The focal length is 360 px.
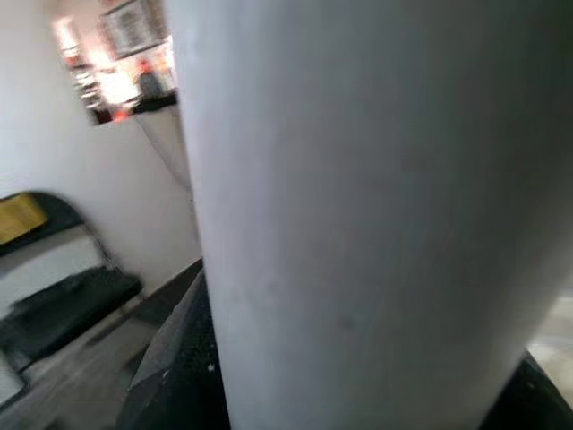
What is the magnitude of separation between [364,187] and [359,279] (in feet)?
0.045

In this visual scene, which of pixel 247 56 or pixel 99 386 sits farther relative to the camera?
pixel 99 386

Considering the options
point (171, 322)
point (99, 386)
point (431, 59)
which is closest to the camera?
point (431, 59)

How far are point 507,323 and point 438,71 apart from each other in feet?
0.135

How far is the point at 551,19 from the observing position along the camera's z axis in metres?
0.041

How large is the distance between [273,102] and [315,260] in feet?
0.076

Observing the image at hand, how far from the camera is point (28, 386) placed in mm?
343

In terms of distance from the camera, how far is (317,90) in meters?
0.048

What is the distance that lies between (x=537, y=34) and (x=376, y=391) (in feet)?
0.185

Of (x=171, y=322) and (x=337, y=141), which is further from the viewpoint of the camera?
(x=171, y=322)

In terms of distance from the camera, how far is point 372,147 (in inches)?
1.86

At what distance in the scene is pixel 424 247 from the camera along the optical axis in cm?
5.0

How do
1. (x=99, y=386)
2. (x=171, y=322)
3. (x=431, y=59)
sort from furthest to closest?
(x=99, y=386)
(x=171, y=322)
(x=431, y=59)

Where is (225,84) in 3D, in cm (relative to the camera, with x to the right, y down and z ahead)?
(-0.9, -1.8, 5.2)

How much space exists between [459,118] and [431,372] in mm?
40

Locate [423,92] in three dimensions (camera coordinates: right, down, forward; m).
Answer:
(0.017, -0.015, 0.045)

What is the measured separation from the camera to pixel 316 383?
0.203 ft

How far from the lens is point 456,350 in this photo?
0.057 m

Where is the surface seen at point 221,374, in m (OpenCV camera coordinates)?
(-0.012, 0.030, 0.065)

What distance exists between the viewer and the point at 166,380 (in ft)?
0.188

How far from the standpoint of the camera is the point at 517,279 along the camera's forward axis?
2.11 inches

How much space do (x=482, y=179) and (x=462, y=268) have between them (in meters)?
0.013

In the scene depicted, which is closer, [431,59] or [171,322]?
[431,59]
